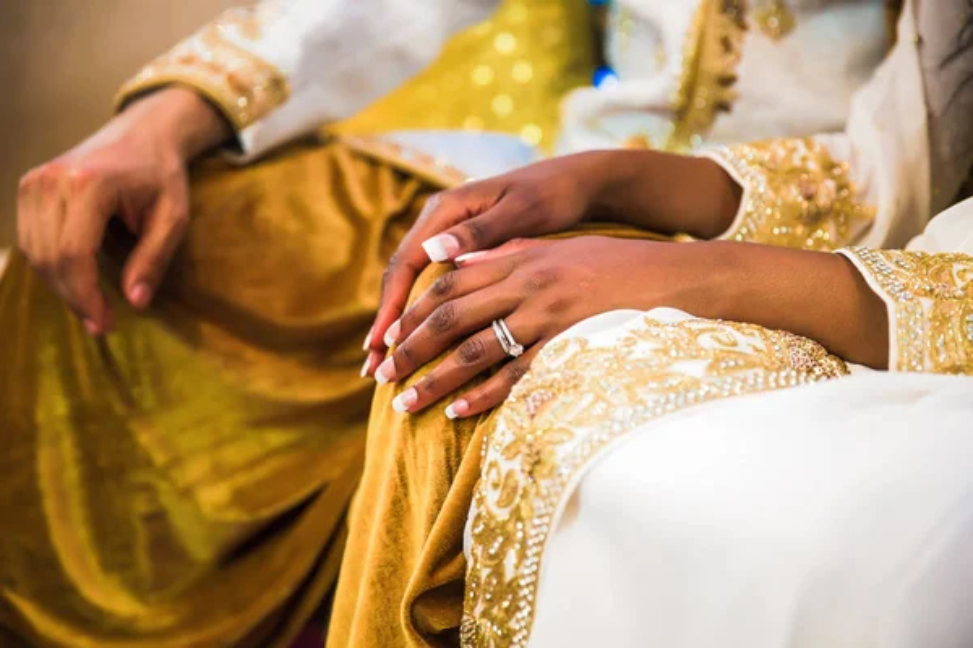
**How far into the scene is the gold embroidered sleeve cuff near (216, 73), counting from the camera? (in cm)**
99 centimeters

